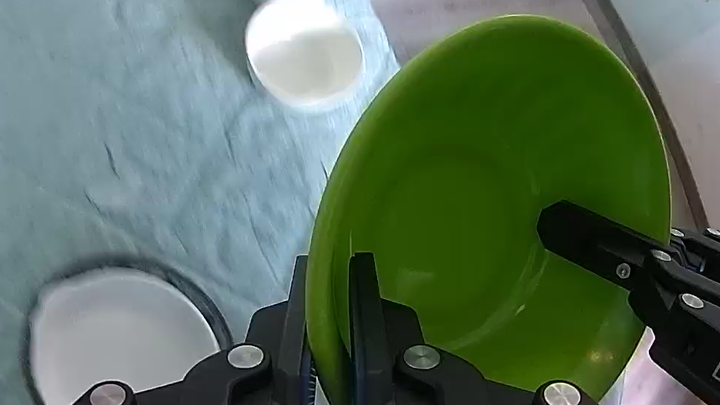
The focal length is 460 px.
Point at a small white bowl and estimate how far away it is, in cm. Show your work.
Location: (302, 50)
Edge pixels: (258, 9), (347, 98)
Apparent span = √((347 − 258)² + (98 − 9)²) = 126 px
Physical span ≈ 12.0 cm
Distance = focal length × physical span ÷ apparent span = 460 × 12.0 ÷ 126 = 43.8 cm
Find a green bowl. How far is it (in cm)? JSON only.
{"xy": [516, 117], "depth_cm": 14.0}
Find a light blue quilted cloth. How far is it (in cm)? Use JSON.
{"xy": [60, 100], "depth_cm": 35.8}
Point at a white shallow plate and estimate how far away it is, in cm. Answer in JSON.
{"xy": [101, 324], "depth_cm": 30.7}
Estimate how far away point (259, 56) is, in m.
0.418
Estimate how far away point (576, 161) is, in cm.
14.0
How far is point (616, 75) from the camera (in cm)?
12.0
